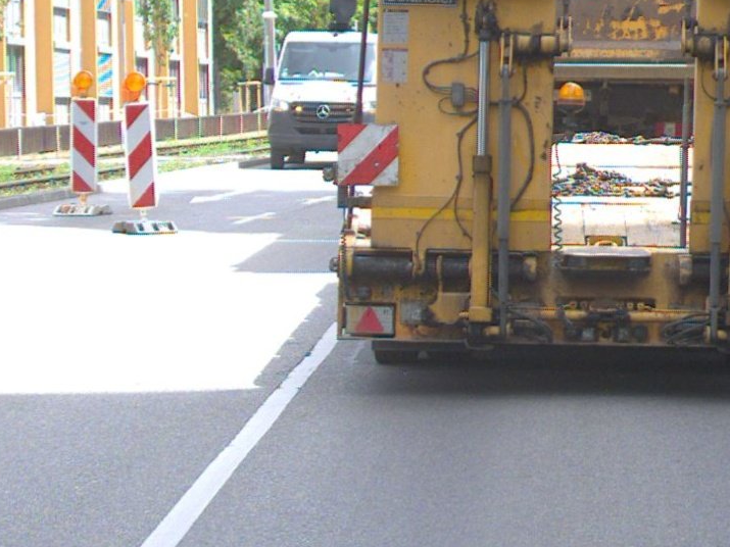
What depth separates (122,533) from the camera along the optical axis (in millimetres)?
11922

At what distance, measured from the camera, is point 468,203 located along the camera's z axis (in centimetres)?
1593

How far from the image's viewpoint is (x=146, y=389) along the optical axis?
17.2m

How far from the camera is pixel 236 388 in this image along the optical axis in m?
17.1

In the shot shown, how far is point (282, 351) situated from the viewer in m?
19.2

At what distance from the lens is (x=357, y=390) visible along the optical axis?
1714 cm

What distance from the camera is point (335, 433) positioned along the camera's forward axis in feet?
49.4

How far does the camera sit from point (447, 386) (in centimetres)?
1719
